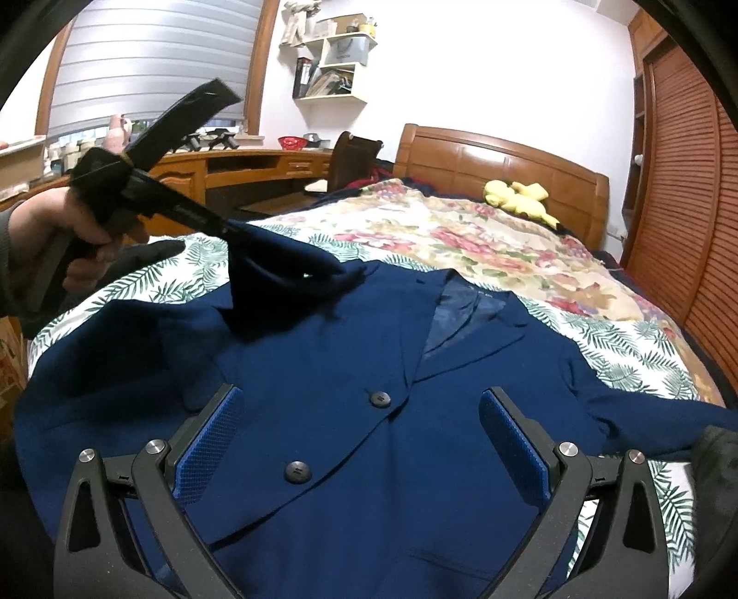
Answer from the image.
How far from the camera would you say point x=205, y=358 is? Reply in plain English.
Looking through the camera, point x=205, y=358 is about 24.0 cm away.
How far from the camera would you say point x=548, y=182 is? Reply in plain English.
Looking through the camera, point x=548, y=182 is about 136.3 cm away.
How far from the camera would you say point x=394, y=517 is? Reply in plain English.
Looking through the camera, point x=394, y=517 is about 14.2 cm away.
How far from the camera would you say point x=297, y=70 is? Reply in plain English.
Looking through the camera, point x=297, y=70 is about 160.2 cm away.
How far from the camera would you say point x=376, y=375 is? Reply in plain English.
Looking through the camera, point x=376, y=375 is about 28.0 cm away.
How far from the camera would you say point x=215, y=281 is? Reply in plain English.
Looking through the camera, point x=215, y=281 is about 43.3 cm away.
